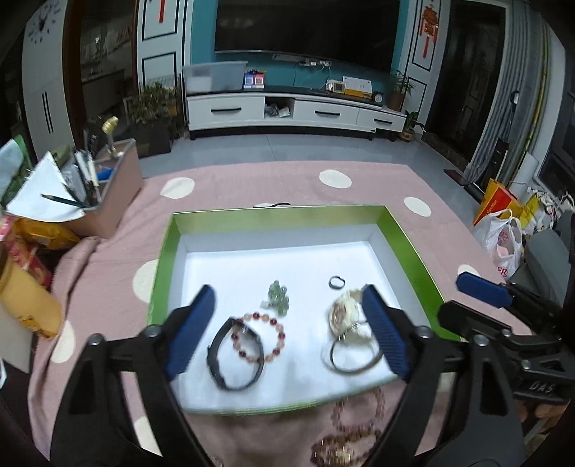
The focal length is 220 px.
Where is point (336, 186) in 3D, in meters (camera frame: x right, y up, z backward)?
(0.101, 0.083, -0.438)

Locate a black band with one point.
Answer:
[234,356]

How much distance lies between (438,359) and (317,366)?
0.558 feet

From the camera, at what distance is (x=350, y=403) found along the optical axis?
163 mm

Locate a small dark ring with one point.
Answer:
(337, 282)

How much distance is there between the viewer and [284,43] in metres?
1.37

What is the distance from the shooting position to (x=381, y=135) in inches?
81.28

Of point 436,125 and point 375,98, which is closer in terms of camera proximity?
point 375,98

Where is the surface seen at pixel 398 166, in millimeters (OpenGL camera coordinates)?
(310, 172, -548)

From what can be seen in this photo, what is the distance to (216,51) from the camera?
129.5cm

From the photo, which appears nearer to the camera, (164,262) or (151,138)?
(164,262)

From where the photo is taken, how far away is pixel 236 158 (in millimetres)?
1408

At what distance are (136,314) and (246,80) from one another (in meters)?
1.75

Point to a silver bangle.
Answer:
(354, 356)

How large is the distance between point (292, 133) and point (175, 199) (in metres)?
1.65

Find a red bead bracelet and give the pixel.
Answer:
(266, 336)

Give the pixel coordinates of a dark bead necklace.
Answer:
[345,438]

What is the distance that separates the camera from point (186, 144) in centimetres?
153.3

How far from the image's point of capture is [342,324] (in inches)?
7.81

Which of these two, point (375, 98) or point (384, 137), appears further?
point (384, 137)

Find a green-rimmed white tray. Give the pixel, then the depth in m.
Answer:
[280, 217], 0.264 m

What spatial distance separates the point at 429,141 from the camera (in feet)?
7.38

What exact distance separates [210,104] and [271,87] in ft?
1.81
